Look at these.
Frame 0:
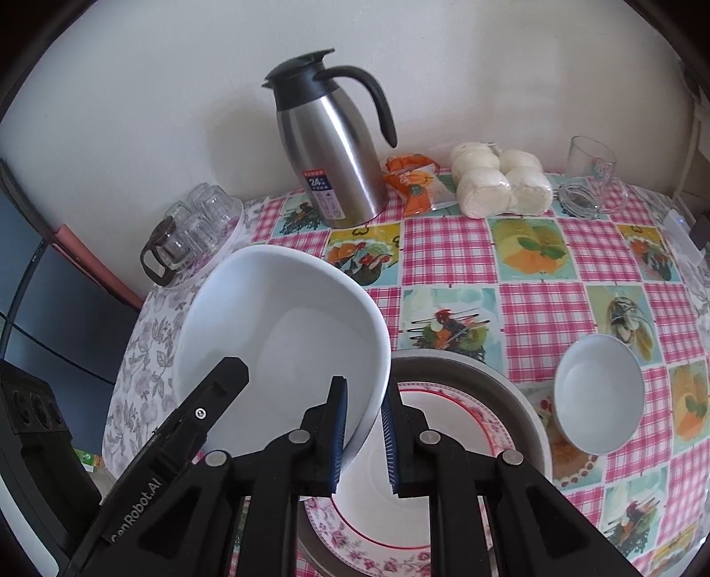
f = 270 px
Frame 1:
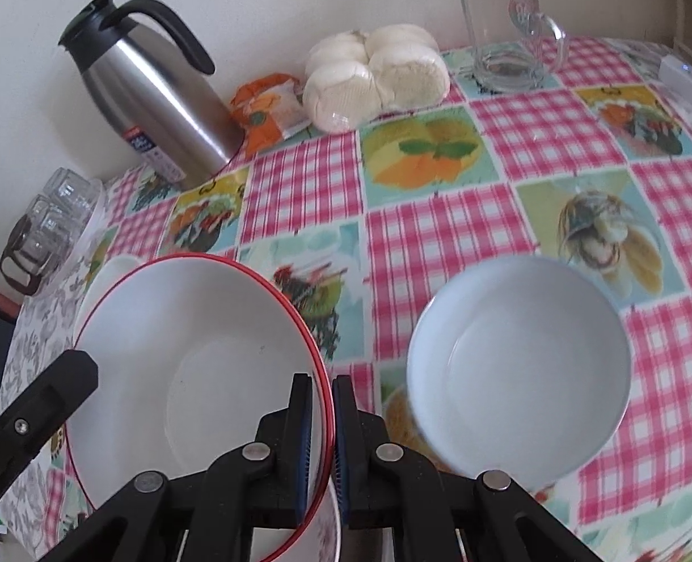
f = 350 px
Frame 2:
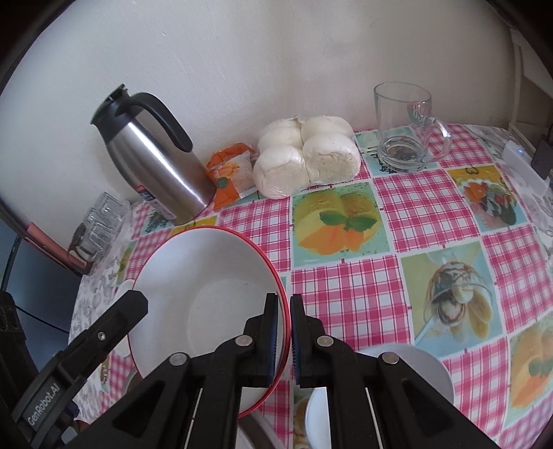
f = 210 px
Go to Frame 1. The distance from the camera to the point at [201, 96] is 34.3 centimeters.
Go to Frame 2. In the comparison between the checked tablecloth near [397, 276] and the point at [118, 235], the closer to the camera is the checked tablecloth near [397, 276].
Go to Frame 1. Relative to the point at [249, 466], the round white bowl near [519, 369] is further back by 10.0 centimeters.
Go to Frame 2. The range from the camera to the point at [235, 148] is 36.1 centimeters.
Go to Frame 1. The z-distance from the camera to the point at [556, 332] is 16.5 centimeters.
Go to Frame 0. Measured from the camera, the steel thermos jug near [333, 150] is 31.5 centimeters away.
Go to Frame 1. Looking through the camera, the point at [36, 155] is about 48.1 centimeters away.
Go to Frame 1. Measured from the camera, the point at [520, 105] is 28.6 centimeters away.
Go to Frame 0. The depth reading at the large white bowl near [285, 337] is 15.8 centimeters.
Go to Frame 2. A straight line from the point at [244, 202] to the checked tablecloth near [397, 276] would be 25.2 centimeters long.
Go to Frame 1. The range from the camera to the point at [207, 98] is 35.2 centimeters.
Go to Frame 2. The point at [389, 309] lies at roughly 18.6 centimeters from the camera.
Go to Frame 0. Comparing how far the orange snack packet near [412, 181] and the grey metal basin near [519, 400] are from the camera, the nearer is the grey metal basin.
